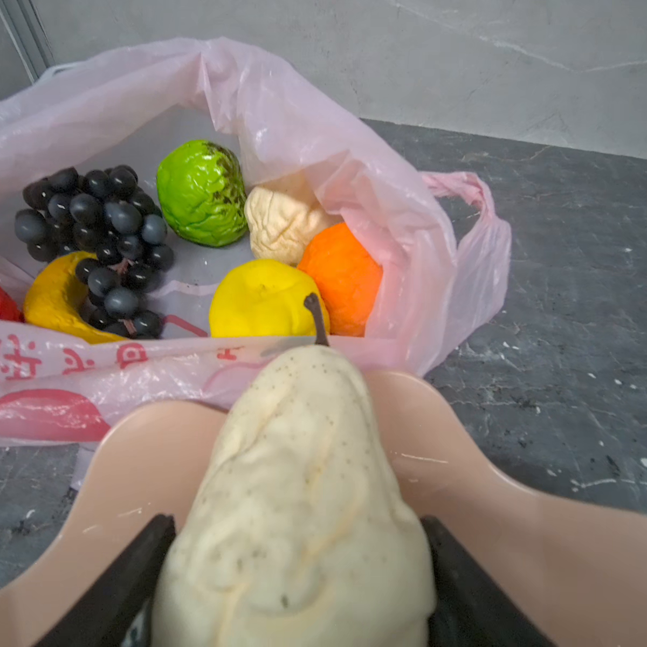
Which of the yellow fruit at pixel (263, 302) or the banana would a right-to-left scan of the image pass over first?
The yellow fruit.
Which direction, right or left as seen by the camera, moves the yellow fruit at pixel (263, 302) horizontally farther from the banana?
Right.
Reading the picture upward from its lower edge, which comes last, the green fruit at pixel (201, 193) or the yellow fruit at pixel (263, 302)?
The green fruit.
